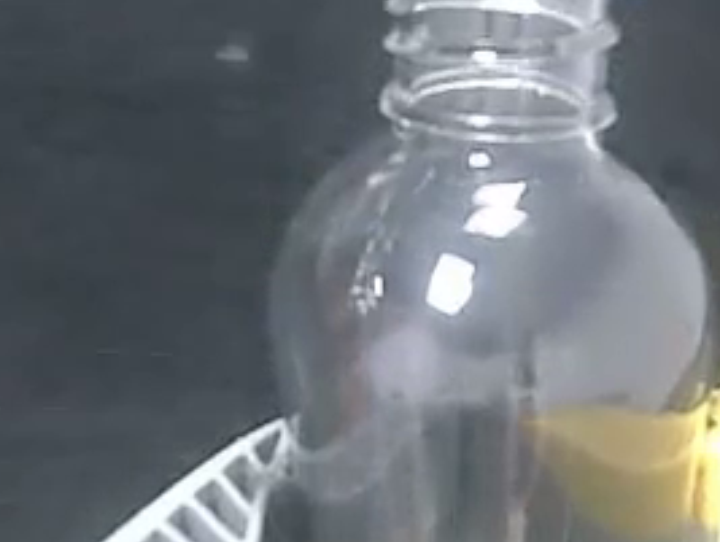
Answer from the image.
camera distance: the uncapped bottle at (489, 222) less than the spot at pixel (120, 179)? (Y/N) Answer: Y
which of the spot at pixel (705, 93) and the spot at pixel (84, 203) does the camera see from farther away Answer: The spot at pixel (705, 93)
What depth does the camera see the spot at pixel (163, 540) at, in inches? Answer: ~4.3 in
